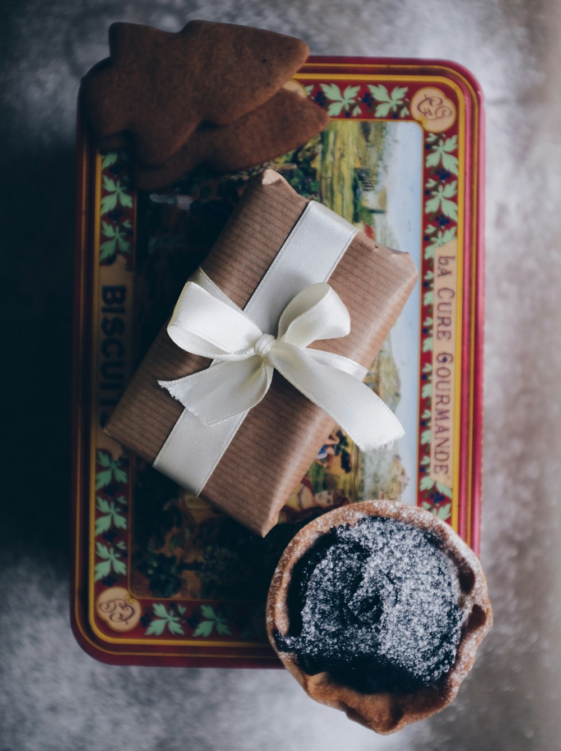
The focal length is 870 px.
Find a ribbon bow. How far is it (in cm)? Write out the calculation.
Location: (271, 354)
Opposite edges: (167, 327), (396, 419)
Span in the image = sqrt((396 - 167)^2 + (419 - 327)^2) = 247 px
Real span: about 8.2 cm
Distance = focal length * real span / span in the image = 870 * 8.2 / 247 = 28.9 cm
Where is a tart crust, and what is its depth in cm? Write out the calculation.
Location: (385, 701)
Opposite edges: (367, 501), (399, 728)
Span in the image = sqrt((399 - 367)^2 + (728 - 501)^2) = 229 px
Real span: about 8.0 cm
Distance = focal length * real span / span in the image = 870 * 8.0 / 229 = 30.4 cm
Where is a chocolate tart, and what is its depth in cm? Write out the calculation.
Location: (378, 611)
Opposite edges: (331, 512), (426, 715)
Span in the image = sqrt((426 - 331)^2 + (715 - 512)^2) = 224 px
Real span: about 7.8 cm
Distance = focal length * real span / span in the image = 870 * 7.8 / 224 = 30.3 cm
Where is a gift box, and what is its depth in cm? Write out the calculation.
Location: (282, 407)
Opposite edges: (201, 497), (327, 239)
Span in the image = sqrt((327 - 201)^2 + (497 - 239)^2) = 287 px
Real span: about 9.9 cm
Distance = focal length * real span / span in the image = 870 * 9.9 / 287 = 30.0 cm
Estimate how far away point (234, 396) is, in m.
0.29
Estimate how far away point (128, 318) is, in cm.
34.0
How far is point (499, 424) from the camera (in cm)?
40.2
